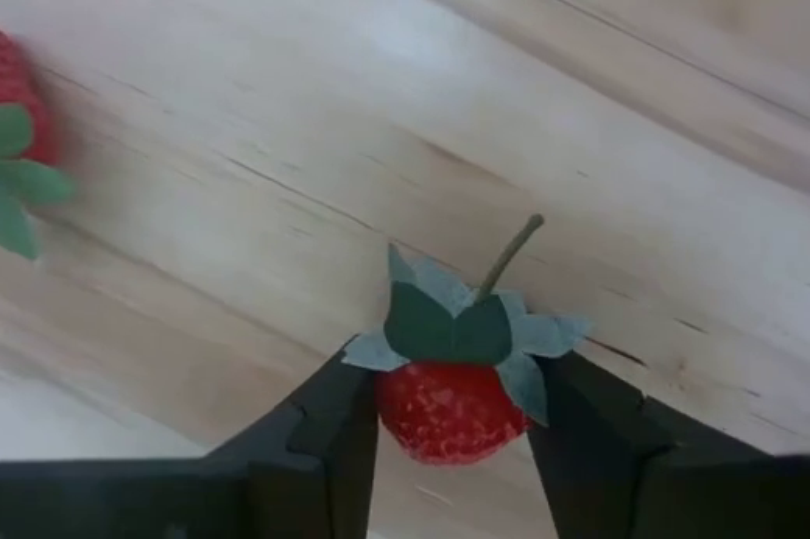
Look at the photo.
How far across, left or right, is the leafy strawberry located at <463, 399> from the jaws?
right 0.001 m
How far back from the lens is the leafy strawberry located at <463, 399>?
0.090 m
